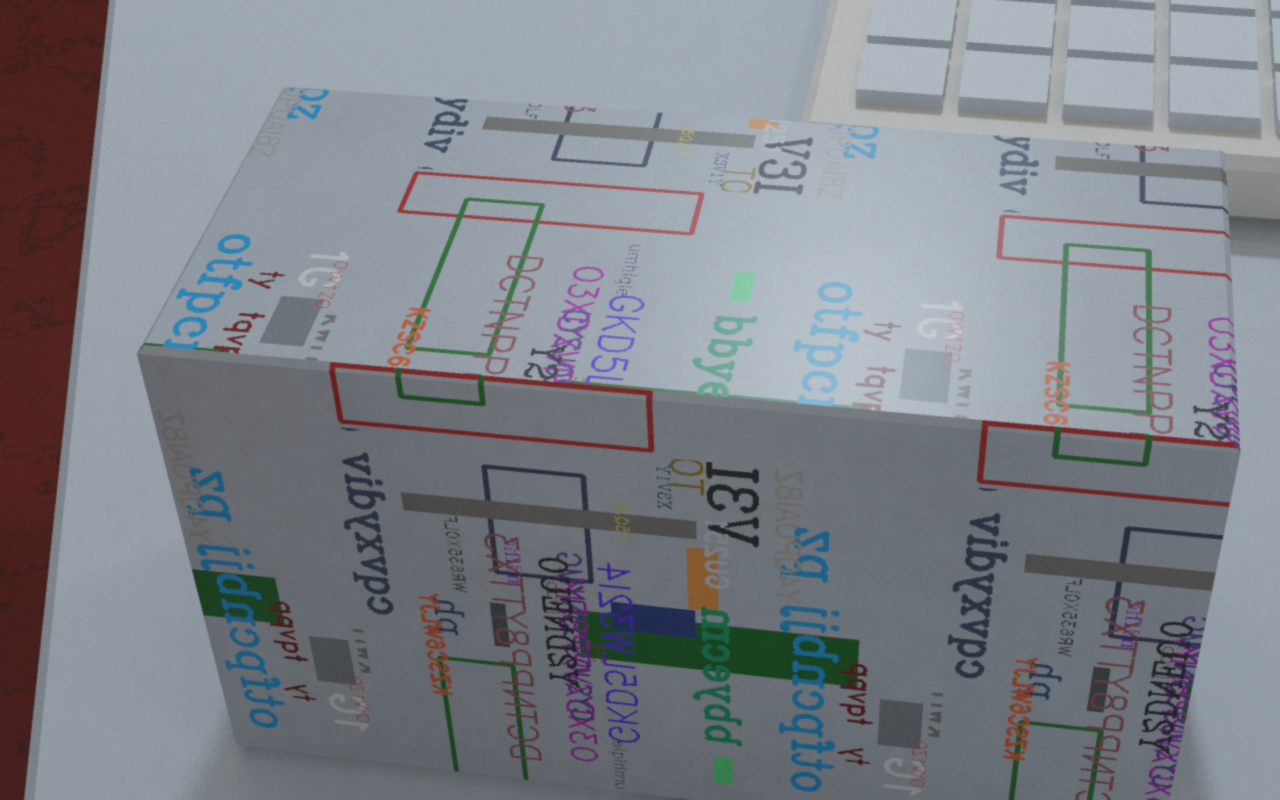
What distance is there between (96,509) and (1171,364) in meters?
0.18

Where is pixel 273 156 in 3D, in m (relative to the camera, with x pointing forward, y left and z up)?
(0.280, 0.049, 0.032)

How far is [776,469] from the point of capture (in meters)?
0.25

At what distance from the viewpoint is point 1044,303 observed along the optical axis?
0.25 meters

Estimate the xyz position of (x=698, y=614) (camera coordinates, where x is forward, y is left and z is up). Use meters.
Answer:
(0.264, -0.007, -0.027)

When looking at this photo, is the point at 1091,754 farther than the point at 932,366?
Yes

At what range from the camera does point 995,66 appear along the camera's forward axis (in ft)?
1.30

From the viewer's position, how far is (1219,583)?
1.041 ft

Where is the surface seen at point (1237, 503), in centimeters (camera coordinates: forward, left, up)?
(33.0, -9.4, -1.6)

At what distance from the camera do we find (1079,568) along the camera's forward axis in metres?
0.25

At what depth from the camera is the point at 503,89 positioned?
0.43 meters

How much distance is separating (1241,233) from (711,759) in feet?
0.53

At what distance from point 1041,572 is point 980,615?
1.1 cm

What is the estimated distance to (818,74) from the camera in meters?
0.40

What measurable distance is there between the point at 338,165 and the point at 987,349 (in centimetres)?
9.0

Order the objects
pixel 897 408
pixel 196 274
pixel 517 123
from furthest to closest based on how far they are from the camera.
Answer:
pixel 517 123
pixel 196 274
pixel 897 408

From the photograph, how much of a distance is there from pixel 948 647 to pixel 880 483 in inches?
1.12

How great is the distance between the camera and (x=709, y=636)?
0.875 ft

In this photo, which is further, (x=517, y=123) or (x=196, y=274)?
(x=517, y=123)

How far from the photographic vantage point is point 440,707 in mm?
286

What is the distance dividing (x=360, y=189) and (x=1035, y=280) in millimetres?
87

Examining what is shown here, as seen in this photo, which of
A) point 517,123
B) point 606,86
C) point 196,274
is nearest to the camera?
point 196,274

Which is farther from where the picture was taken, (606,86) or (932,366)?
(606,86)
